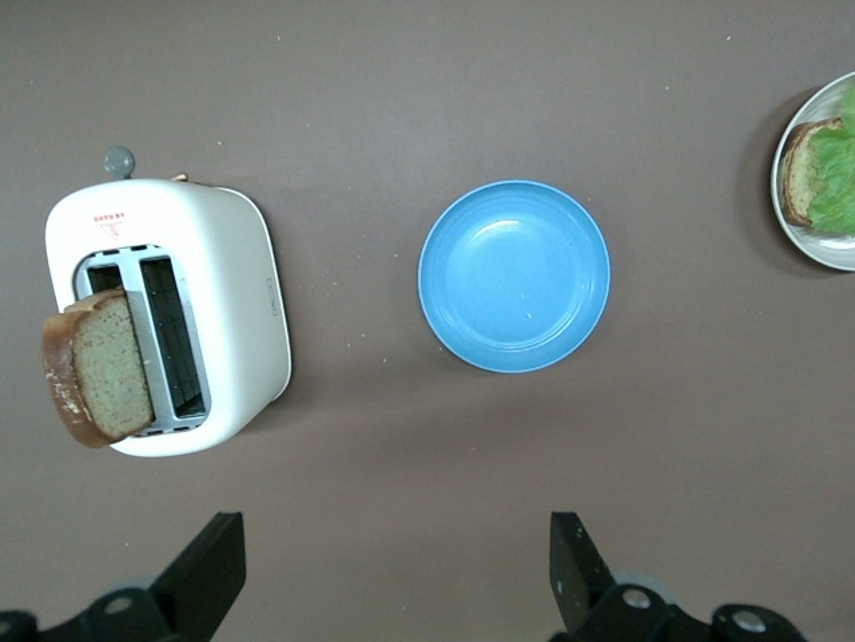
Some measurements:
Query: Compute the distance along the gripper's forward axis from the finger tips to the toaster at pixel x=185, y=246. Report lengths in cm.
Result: Something like 23.8 centimetres.
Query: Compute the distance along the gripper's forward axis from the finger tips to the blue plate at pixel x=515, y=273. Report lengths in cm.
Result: Something like 39.6 centimetres.
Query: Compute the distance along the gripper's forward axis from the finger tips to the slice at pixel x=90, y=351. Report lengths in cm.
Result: Something like 19.0 centimetres.
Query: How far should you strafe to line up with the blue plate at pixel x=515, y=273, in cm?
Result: Around 9.8 centimetres right.
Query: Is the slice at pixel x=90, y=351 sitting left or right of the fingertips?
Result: From what I can see, left.
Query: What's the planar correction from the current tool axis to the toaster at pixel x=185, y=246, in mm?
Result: You'd move 178 millimetres left and 103 millimetres up.
